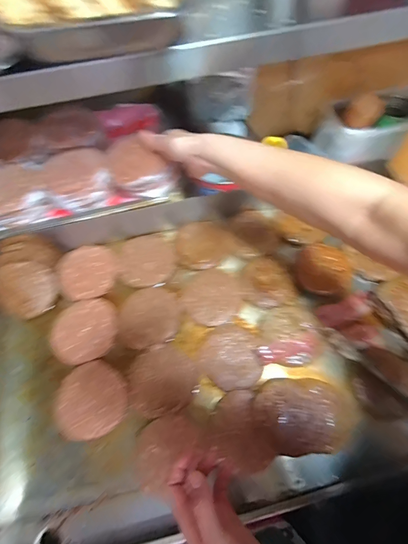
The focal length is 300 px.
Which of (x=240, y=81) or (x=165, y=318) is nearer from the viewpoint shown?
(x=165, y=318)

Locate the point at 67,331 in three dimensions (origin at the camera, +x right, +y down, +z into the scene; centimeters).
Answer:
(-22.3, 9.7, 48.5)

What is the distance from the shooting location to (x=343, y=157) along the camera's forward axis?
0.791 metres

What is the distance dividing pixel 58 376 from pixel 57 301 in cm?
12.3

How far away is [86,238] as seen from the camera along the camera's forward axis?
1.883ft

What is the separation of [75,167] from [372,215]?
0.448 metres

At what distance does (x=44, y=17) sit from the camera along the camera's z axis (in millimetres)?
285

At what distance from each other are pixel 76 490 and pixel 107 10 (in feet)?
1.906

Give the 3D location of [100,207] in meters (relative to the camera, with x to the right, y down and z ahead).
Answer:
(-0.179, -0.112, 0.513)

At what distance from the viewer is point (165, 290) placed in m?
0.517

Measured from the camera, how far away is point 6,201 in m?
0.455

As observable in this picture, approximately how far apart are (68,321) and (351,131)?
0.778 metres

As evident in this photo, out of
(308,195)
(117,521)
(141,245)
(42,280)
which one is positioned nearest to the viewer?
(308,195)

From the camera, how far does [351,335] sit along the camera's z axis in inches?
18.74

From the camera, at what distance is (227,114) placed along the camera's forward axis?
25.88 inches

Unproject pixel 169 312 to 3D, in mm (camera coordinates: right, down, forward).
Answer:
(-58, 68, 500)

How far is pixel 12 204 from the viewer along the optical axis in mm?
458

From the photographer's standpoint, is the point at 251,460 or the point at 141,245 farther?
the point at 141,245

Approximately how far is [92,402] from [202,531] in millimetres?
251

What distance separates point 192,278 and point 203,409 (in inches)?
8.36

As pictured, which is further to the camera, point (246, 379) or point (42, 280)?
point (42, 280)

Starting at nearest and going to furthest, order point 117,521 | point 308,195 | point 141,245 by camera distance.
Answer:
point 308,195 < point 117,521 < point 141,245

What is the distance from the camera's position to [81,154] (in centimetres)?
51.4
